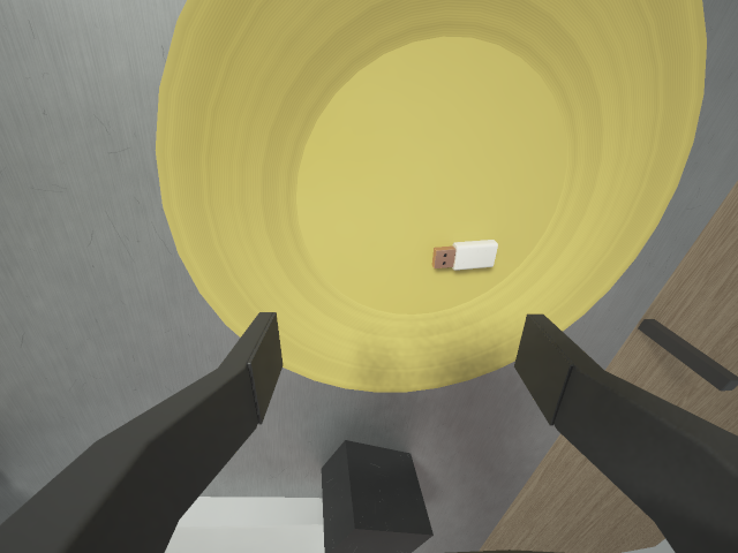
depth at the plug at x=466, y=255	187 mm
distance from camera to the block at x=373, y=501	248 mm
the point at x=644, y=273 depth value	235 mm
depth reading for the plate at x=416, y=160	162 mm
